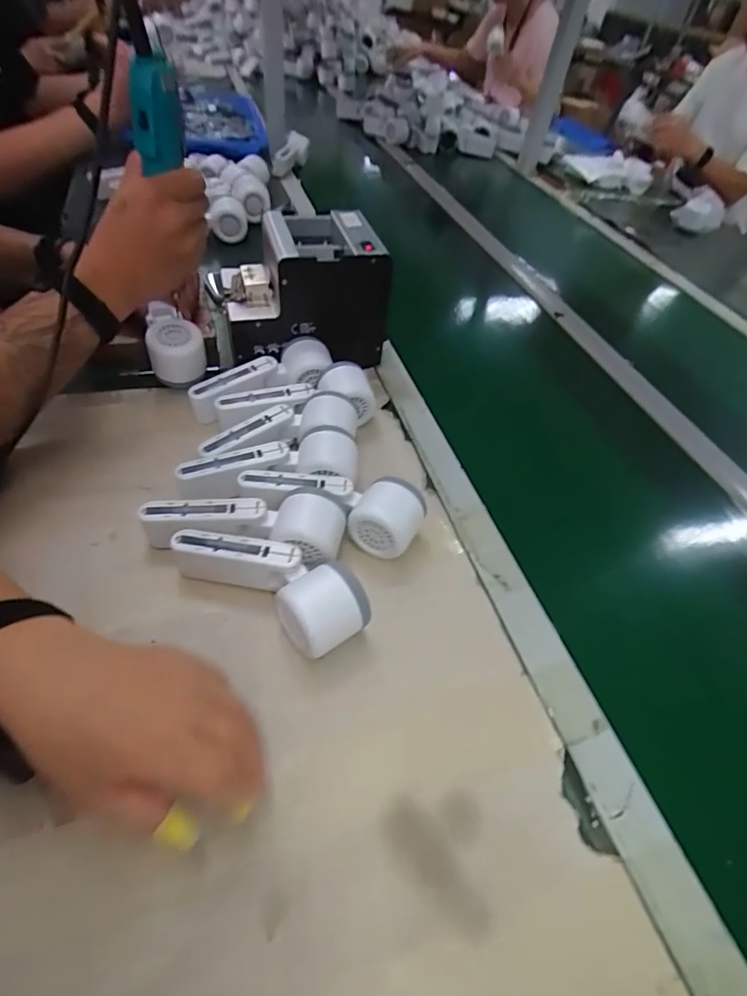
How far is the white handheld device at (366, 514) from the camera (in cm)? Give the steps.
Edges: (244, 472), (408, 549)
True size: about 16.8 cm
Apparent size = sqrt((408 - 244)^2 + (549 - 472)^2) = 181 px
Focal length: about 480 px
Distance from the camera = focal length * true size / apparent size = 480 * 16.8 / 181 = 44.6 cm
